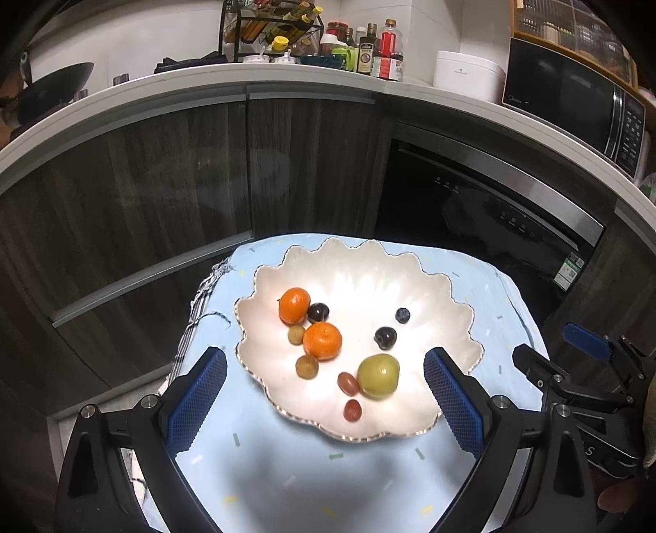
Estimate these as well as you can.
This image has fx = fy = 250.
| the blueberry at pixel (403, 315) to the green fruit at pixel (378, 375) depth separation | 4.0 inches |
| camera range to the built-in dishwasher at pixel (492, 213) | 18.3 inches |
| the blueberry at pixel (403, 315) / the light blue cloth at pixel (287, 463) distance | 9.4 inches |
